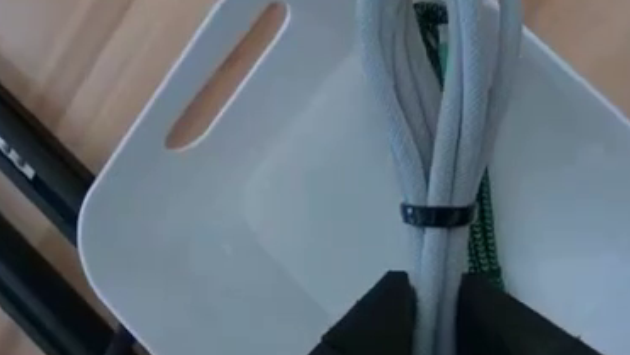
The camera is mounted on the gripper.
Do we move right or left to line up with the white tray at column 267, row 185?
left
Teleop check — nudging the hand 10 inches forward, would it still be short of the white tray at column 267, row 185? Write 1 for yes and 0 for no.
0
